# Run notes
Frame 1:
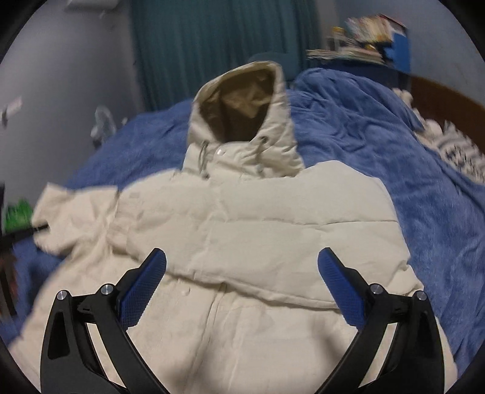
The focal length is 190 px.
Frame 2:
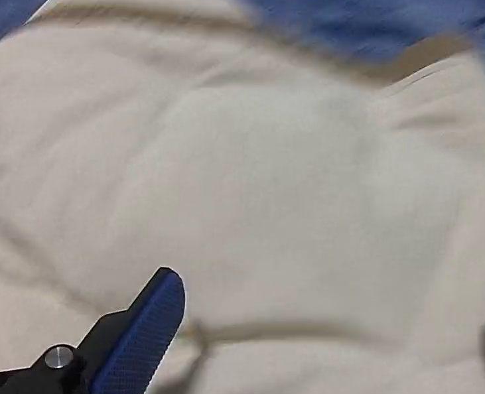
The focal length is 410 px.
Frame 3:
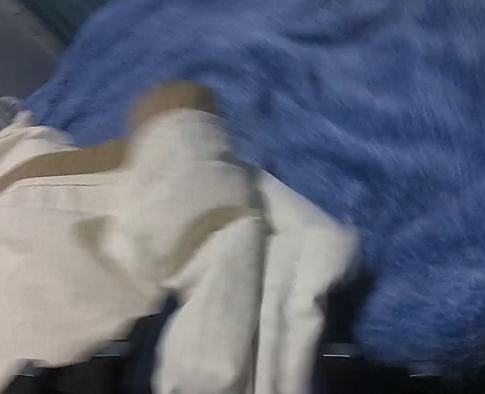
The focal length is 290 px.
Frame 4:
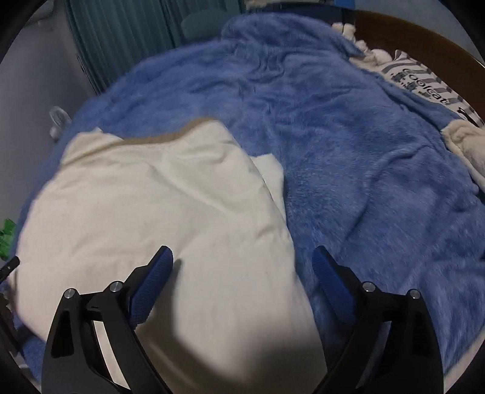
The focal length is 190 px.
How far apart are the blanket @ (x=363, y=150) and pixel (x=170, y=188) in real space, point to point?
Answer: 24.8 cm
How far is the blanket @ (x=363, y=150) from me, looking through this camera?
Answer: 21.8 cm
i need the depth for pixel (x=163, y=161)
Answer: 18.9 cm
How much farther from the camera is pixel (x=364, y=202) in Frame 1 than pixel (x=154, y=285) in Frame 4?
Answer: 14.6 cm
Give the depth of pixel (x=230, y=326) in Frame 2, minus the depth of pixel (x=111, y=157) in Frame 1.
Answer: -47.0 cm
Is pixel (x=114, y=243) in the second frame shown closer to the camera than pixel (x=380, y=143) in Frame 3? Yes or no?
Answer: no
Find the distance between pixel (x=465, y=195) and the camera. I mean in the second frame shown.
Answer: 15.7 cm
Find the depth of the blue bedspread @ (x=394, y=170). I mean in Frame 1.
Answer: 33.6 cm
